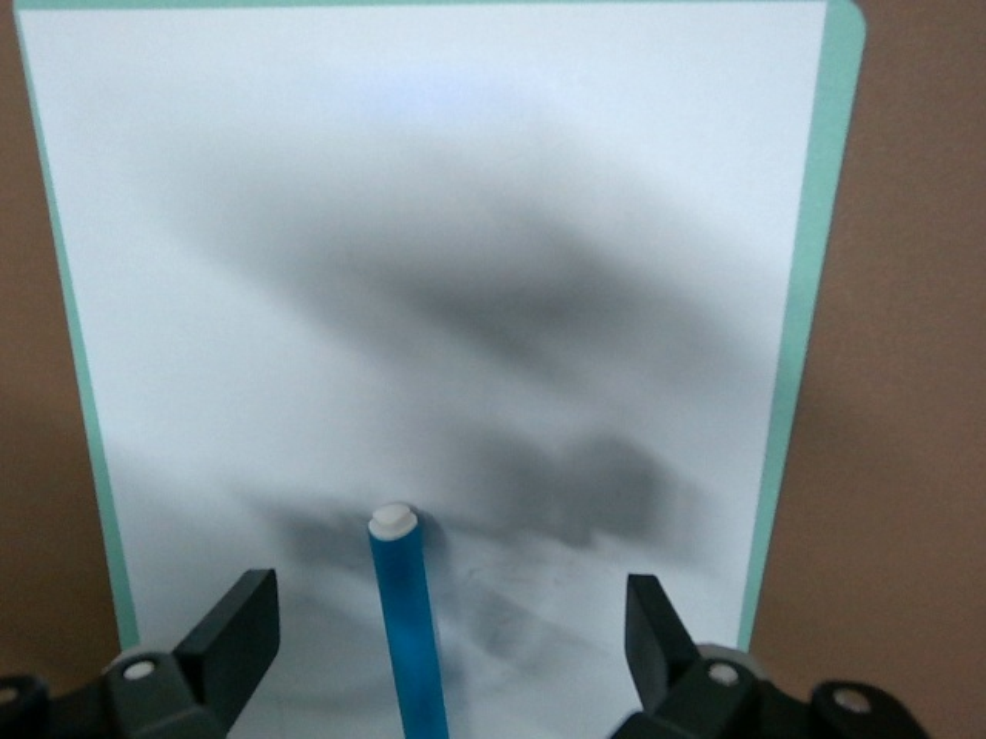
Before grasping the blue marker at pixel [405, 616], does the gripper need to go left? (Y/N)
Y.
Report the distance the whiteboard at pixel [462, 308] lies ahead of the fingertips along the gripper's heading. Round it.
It's 2 centimetres.
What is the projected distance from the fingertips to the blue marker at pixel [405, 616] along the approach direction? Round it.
2 centimetres.
